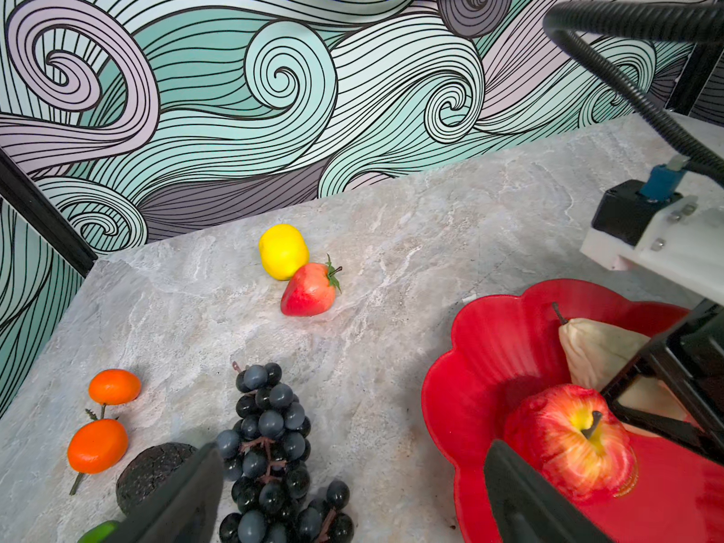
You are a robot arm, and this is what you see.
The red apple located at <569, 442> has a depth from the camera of nineteen centimetres.
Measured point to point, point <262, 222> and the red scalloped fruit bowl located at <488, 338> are forty-one centimetres apart.
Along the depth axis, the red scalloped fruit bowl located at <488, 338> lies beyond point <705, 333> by thirteen centimetres.
